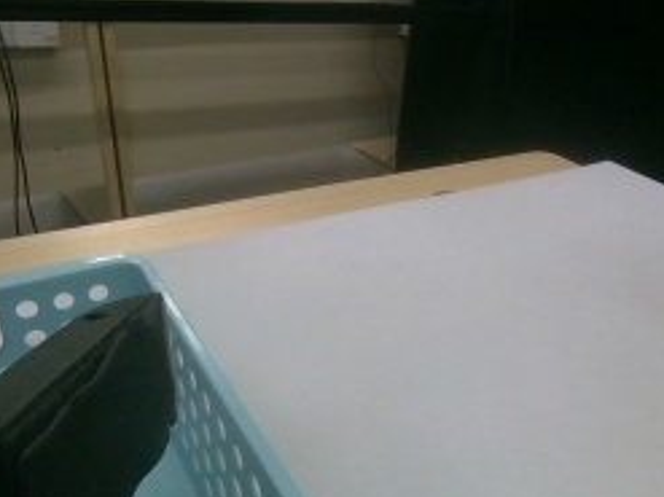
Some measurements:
Estimate the distance from the camera to point x=625, y=253. (Unit: meters)
Answer:
0.51
need distance point x=442, y=36 to point x=625, y=253
(Unit: meters)
Answer:
1.09
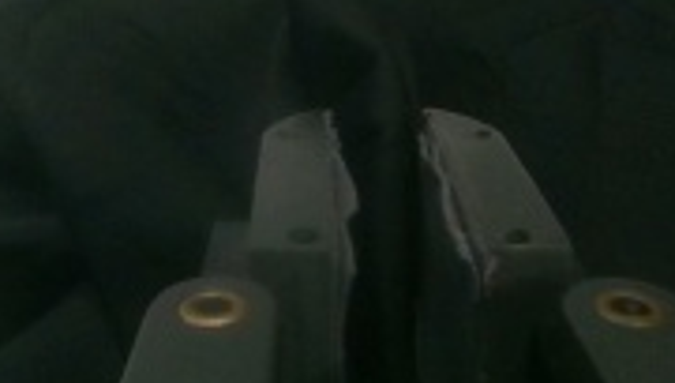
Estimate the distance from the camera to point x=350, y=76. (Unit: meters)
Answer:
0.14
need distance point x=613, y=155 to point x=350, y=76
(Unit: meters)
Answer:
0.09
